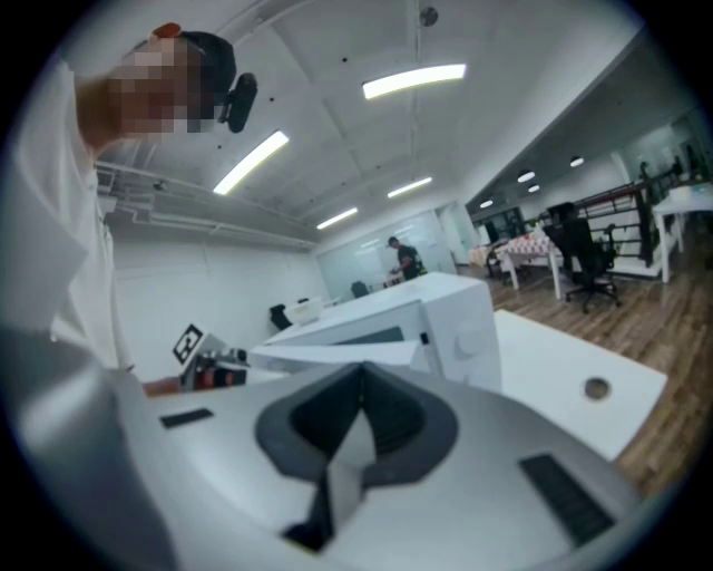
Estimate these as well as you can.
If I'm looking through this camera, how far away is the spot at 324,280? Tell me briefly. About 6.02 m from the camera.
Is the spot at 350,182 more than 9 m from where the picture was taken? Write 1 for yes and 0 for no. 0
Distance of the spot at 345,196 from the lens? Tell me briefly. Close to 4.97 m.
